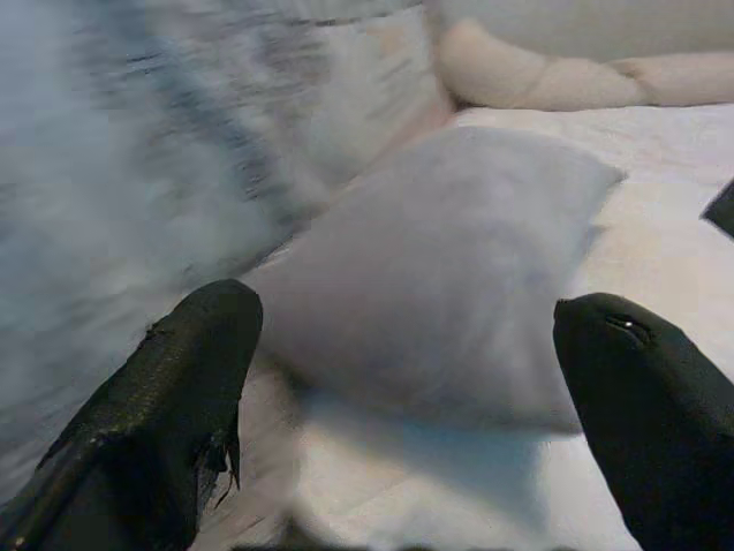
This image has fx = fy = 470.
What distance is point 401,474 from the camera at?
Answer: 34.6 centimeters.
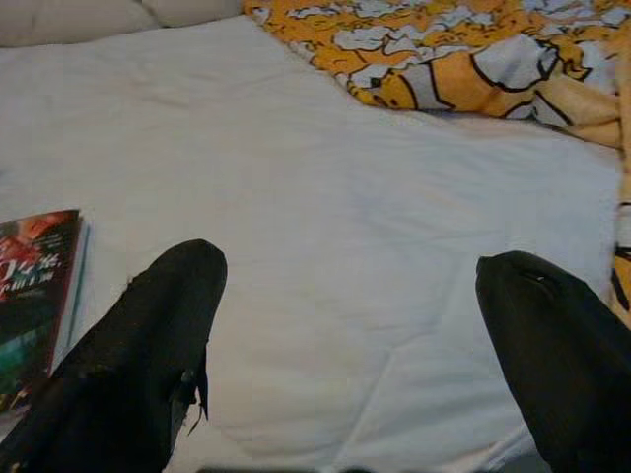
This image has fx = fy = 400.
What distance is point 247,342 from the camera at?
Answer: 29.4 centimeters.
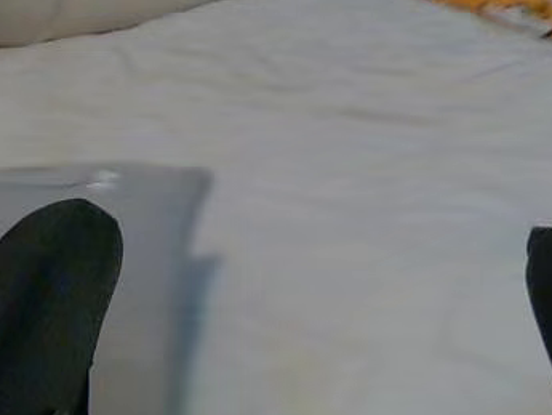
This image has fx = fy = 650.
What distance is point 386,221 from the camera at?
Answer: 50.0 centimeters.
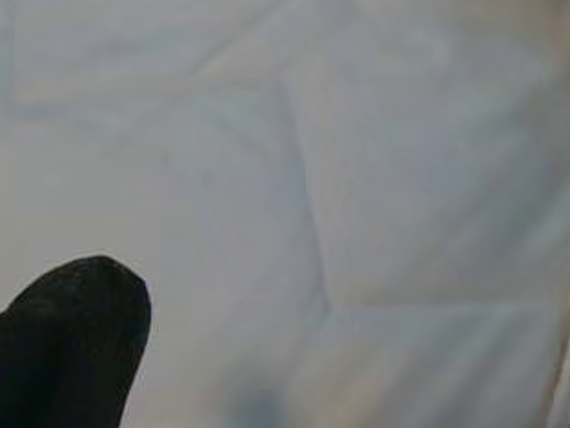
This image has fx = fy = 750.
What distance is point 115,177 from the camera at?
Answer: 24.0 centimeters.
